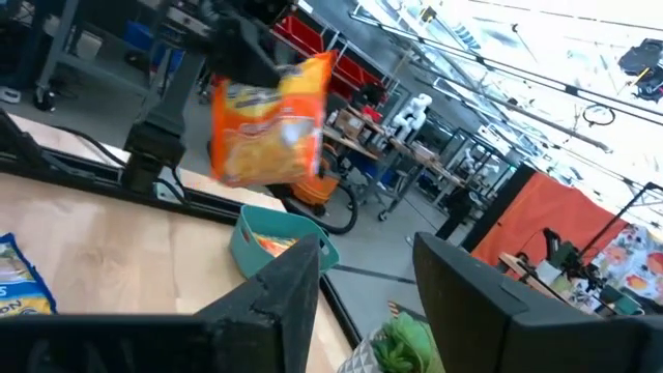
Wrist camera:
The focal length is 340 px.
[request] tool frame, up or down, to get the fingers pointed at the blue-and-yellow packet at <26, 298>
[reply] down
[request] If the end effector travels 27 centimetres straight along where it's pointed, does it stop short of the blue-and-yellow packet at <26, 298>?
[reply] no
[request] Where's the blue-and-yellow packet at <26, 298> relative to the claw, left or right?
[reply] left
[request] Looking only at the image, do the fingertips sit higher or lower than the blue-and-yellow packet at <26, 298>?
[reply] higher
